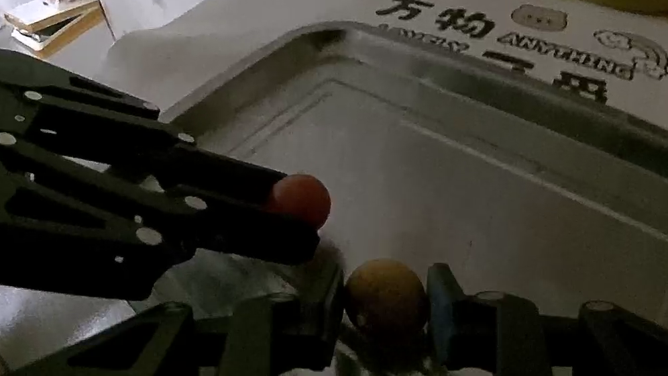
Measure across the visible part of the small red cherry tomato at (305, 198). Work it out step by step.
Actual size: about 2.3 cm
Edge pixels: (274, 186), (330, 208)
Size in the image = sqrt((330 - 274)^2 + (208 - 186)^2) = 60 px
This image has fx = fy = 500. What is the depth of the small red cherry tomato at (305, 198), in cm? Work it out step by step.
Depth = focal length * actual size / size in the image = 500 * 2.3 / 60 = 19.2 cm
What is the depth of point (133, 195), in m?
0.125
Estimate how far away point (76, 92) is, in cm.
17.0
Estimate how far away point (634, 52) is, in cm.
28.4
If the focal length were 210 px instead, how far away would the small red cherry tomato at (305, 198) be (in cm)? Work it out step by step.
Depth = focal length * actual size / size in the image = 210 * 2.3 / 60 = 8.0 cm
